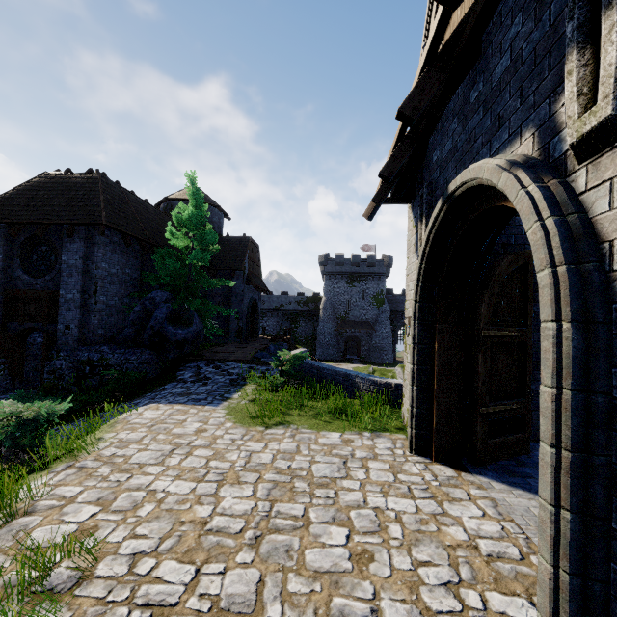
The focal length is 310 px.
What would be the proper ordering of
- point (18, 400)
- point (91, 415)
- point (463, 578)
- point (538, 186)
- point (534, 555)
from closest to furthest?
point (538, 186) < point (463, 578) < point (534, 555) < point (91, 415) < point (18, 400)

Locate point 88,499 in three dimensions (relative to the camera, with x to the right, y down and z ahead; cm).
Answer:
(-261, 226, 365)

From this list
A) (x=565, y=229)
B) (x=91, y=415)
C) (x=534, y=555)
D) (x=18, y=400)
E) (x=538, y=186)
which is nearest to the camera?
(x=565, y=229)

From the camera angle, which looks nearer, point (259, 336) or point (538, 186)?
point (538, 186)

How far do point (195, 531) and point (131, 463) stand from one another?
79.5 inches

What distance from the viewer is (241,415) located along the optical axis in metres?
6.85

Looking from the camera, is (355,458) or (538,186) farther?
(355,458)

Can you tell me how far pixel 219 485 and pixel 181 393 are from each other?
5716 millimetres

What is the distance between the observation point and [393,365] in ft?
150

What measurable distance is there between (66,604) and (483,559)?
11.5 ft

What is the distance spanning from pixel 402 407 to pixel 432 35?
615 cm

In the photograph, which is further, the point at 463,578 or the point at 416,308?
the point at 416,308

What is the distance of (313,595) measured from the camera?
248 centimetres

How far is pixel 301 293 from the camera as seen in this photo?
189 ft

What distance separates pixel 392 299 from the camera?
52.3 meters

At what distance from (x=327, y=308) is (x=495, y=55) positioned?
46.5 m

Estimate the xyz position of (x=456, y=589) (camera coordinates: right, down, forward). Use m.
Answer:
(1.24, 2.35, 2.58)

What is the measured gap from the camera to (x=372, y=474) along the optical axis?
4.45 meters

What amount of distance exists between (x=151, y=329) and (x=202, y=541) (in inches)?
442

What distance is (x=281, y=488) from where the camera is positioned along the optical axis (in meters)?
4.02

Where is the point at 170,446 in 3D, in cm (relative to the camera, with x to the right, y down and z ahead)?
(-231, 231, 514)

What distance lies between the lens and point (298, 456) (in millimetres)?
4965

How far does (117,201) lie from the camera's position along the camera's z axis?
50.8ft
